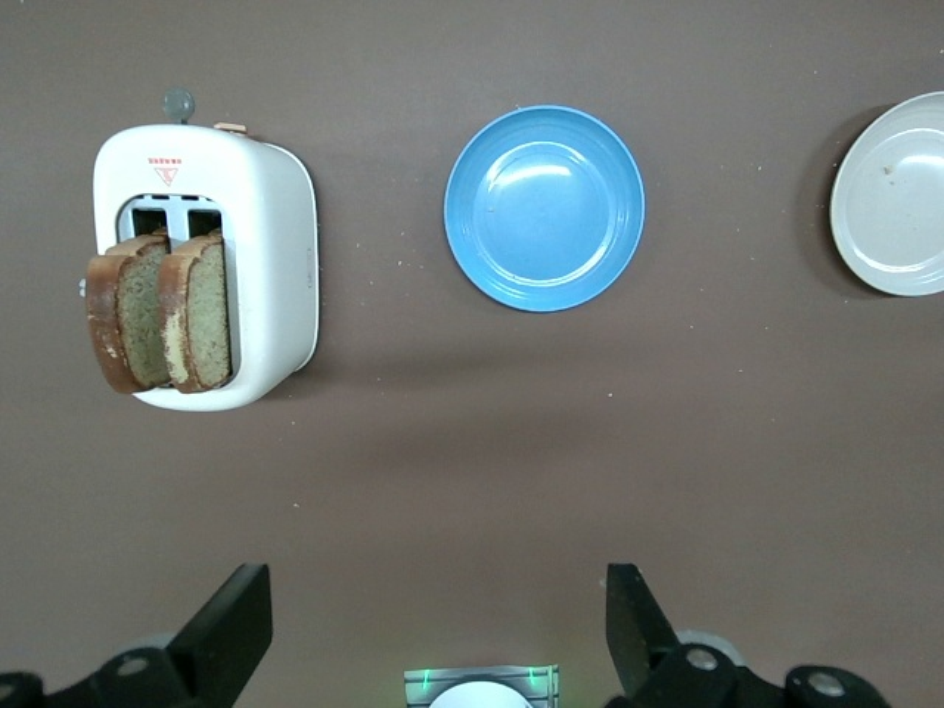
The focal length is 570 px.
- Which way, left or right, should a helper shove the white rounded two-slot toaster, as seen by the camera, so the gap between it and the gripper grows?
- left
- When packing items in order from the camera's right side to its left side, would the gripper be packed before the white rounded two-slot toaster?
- yes
